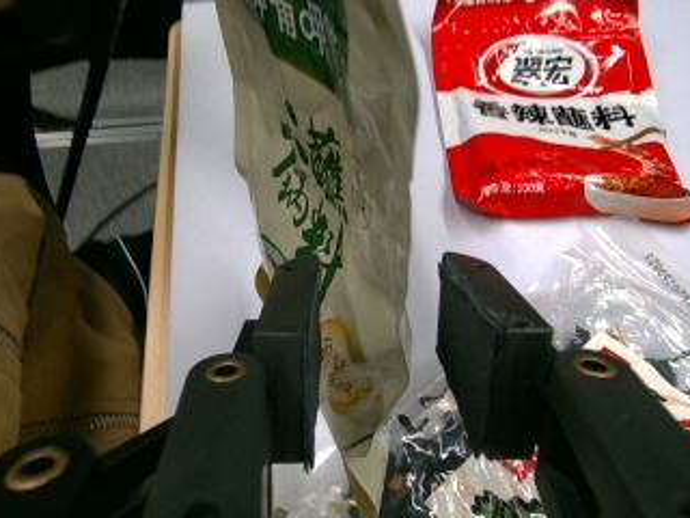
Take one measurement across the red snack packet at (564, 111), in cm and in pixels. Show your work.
Actual span ≈ 15.0 cm
Edges: (440, 111), (656, 111)
Span in pixels = 656 − 440 = 216 px
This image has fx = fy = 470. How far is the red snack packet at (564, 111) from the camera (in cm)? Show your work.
Distance = focal length × actual span / span in pixels = 470 × 15.0 / 216 = 32.6 cm
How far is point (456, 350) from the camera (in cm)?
8.8
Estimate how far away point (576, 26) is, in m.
0.36
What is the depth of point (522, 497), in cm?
17.5
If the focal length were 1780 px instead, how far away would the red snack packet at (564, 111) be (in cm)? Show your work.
Distance = focal length × actual span / span in pixels = 1780 × 15.0 / 216 = 123.6 cm
